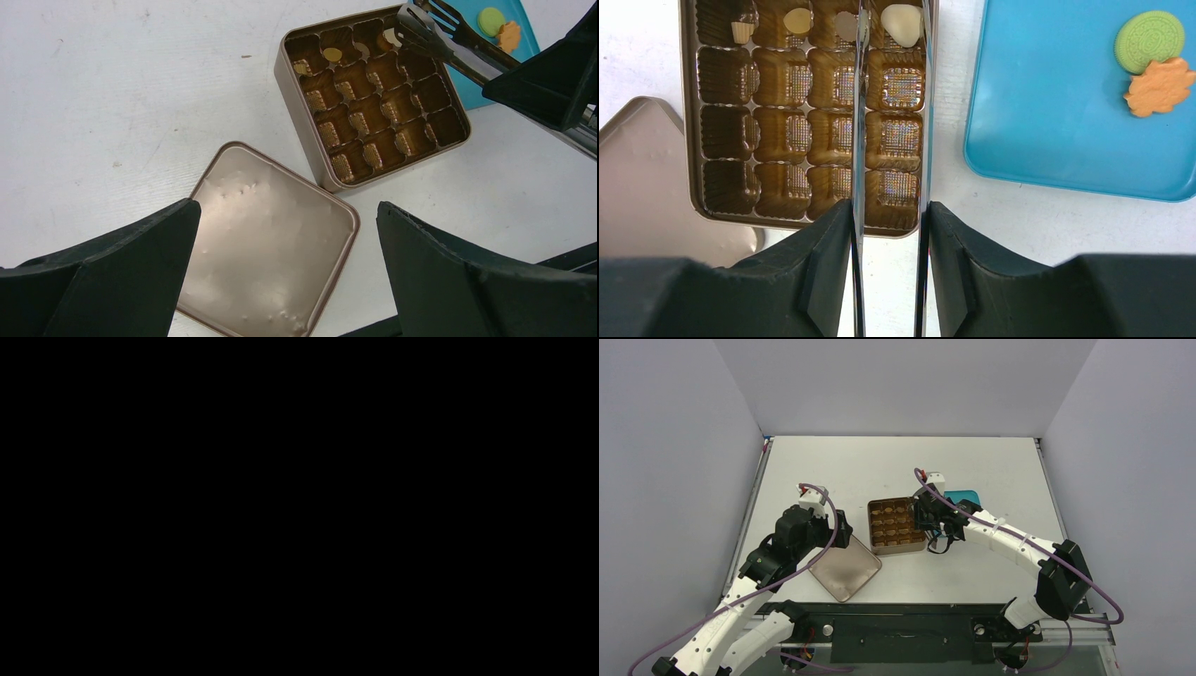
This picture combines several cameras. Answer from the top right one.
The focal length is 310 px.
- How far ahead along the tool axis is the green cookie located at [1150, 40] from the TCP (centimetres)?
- Approx. 13.1 centimeters.
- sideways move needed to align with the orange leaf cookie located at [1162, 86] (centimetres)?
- Maybe 19.5 centimeters right.
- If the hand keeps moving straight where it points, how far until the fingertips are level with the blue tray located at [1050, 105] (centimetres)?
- Close to 11.3 centimeters.
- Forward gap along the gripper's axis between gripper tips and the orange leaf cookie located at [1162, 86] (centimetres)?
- 10.1 centimeters.
